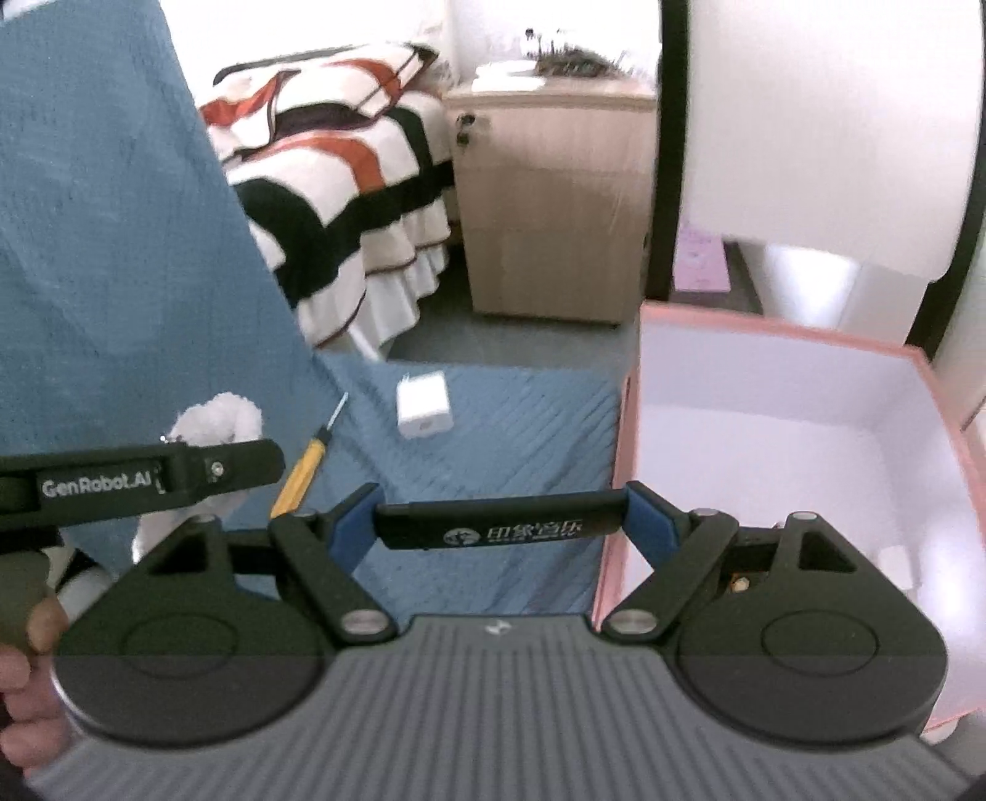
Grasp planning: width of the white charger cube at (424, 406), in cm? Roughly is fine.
About 5 cm.

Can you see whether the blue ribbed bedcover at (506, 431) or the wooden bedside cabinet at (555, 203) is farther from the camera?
The wooden bedside cabinet.

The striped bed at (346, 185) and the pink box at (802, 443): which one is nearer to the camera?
The pink box.

